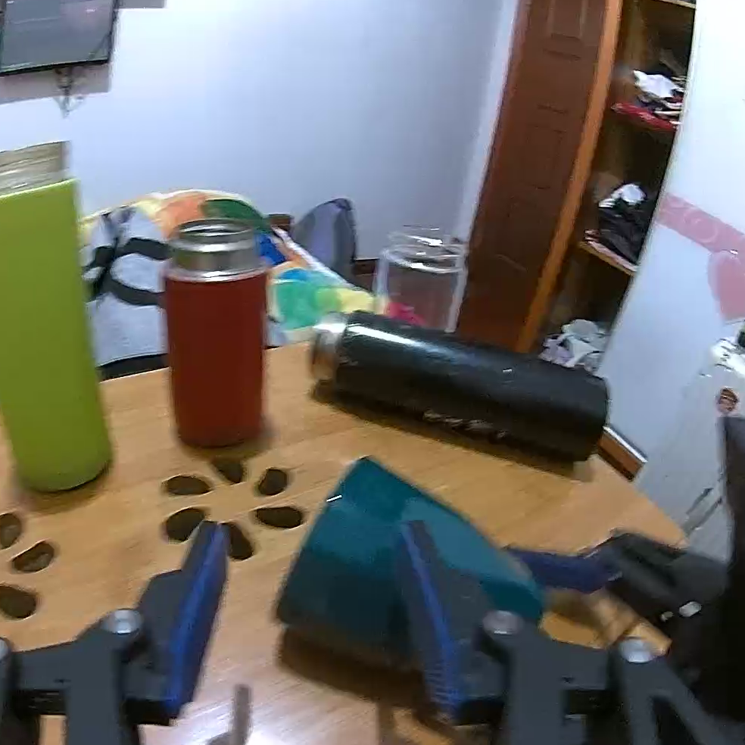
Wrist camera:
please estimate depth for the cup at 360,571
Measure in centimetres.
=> Approximately 14 cm.
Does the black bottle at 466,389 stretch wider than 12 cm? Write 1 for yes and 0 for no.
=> 0
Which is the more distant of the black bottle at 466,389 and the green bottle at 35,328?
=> The black bottle.
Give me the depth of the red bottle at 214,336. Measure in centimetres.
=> Approximately 24 cm.
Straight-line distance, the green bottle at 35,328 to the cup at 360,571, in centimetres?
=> Approximately 17 cm.
